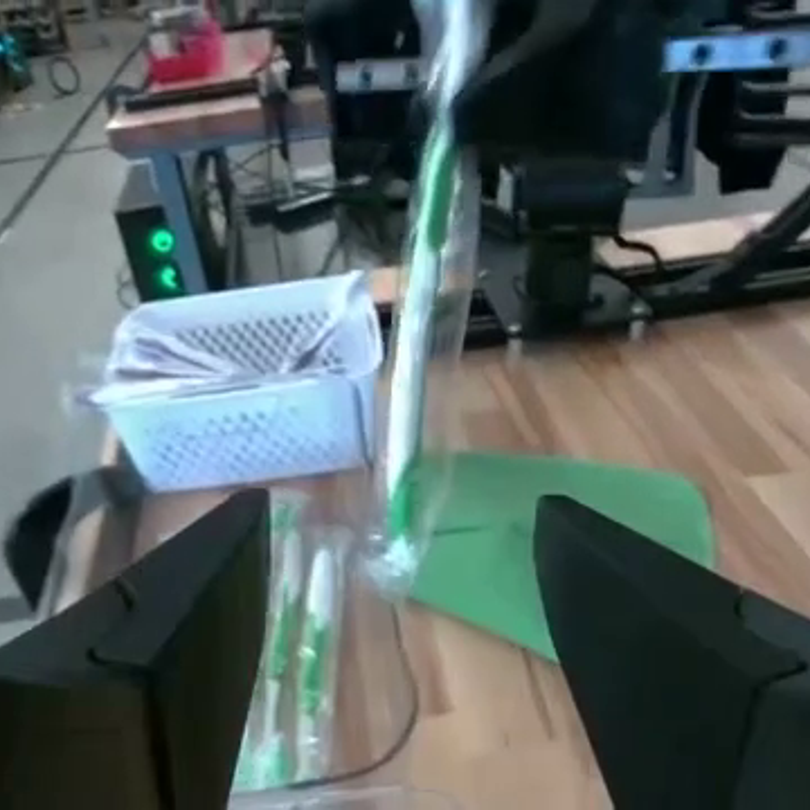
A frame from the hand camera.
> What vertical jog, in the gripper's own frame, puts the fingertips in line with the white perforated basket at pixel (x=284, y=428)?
down: 12.3 centimeters
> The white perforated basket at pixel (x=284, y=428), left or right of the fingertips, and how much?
left: 5.0 centimeters
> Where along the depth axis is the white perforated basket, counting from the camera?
49.0 centimeters
